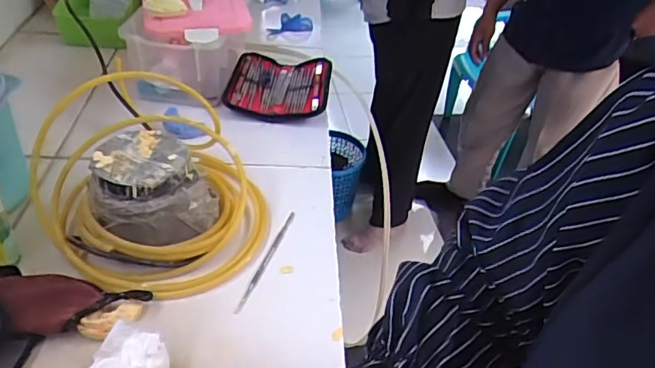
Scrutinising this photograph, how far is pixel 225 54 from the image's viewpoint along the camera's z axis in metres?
1.036

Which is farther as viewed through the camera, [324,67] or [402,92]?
[402,92]

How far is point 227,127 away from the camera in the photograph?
0.909 meters

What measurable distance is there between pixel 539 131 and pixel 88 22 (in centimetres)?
120.2

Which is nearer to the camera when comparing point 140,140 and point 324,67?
point 140,140

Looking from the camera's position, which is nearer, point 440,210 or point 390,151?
point 390,151

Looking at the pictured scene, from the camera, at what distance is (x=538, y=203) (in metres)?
0.350

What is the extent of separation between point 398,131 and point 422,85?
0.164 meters

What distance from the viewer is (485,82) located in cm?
163.2

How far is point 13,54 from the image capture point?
38.40 inches

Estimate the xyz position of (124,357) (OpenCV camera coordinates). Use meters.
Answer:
(-0.185, 0.158, 0.502)

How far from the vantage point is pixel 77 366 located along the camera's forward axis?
1.793ft

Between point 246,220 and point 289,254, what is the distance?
7.0 centimetres

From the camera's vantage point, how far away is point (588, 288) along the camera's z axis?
0.263 meters

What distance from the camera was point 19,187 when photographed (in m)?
0.710

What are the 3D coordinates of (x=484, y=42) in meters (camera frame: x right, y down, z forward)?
(0.446, -0.403, 1.567)

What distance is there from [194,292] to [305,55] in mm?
590

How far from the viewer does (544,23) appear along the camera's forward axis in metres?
1.288

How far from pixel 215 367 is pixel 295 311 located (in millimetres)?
109

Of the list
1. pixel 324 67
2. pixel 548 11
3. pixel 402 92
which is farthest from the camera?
pixel 402 92

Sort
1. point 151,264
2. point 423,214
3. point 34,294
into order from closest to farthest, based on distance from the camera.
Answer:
point 34,294 → point 151,264 → point 423,214

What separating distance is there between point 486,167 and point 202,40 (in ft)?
4.116

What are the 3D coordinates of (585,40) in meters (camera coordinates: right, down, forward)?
(0.598, -0.333, 1.275)
